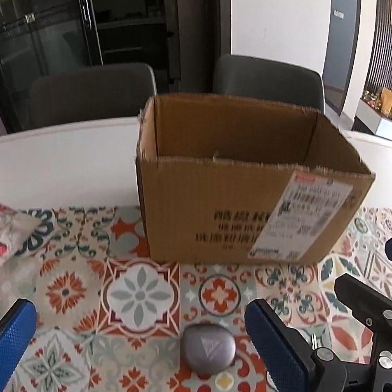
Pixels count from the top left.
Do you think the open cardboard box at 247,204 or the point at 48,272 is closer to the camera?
Closer: the open cardboard box at 247,204
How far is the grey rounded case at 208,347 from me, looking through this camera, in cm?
Somewhere near 21.0 cm.
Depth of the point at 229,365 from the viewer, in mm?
I'd estimate 204 mm.
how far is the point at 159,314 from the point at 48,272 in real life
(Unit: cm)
15.9 cm or so.
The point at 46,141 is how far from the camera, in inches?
It's roughly 20.2 in from the lens.
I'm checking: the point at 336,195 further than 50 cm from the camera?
no
